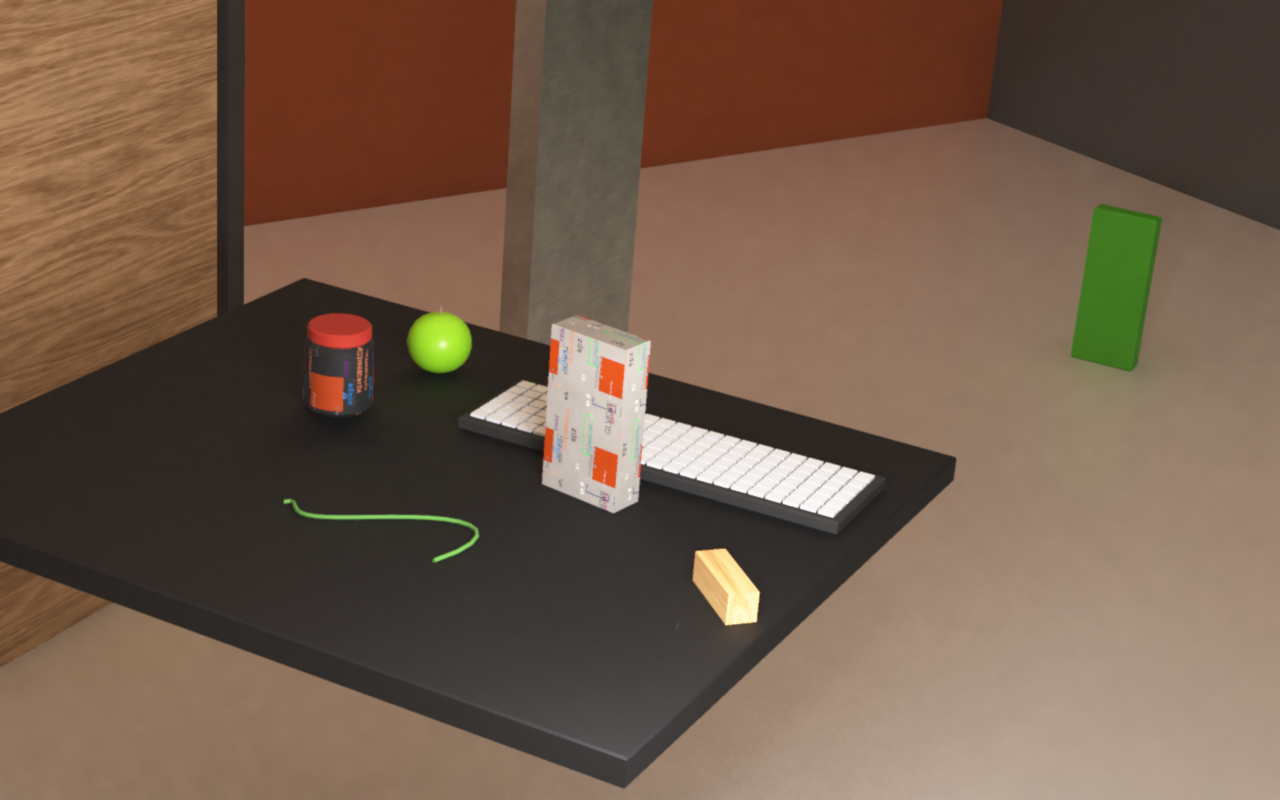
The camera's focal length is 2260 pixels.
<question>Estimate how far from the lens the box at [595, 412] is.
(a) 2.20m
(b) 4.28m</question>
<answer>(a) 2.20m</answer>
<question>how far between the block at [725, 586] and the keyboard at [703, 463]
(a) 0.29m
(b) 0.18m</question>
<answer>(a) 0.29m</answer>
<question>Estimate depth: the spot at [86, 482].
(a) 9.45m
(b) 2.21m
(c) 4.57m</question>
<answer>(b) 2.21m</answer>
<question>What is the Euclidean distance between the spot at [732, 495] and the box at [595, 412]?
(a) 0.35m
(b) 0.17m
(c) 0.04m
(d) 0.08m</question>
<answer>(b) 0.17m</answer>
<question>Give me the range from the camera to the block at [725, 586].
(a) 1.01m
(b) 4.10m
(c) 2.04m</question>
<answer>(c) 2.04m</answer>
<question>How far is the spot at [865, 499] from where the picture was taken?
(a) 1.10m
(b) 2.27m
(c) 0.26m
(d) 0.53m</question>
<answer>(b) 2.27m</answer>
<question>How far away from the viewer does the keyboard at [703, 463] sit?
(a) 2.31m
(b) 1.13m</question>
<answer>(a) 2.31m</answer>
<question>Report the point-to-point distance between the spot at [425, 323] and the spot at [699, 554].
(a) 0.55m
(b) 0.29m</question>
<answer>(a) 0.55m</answer>
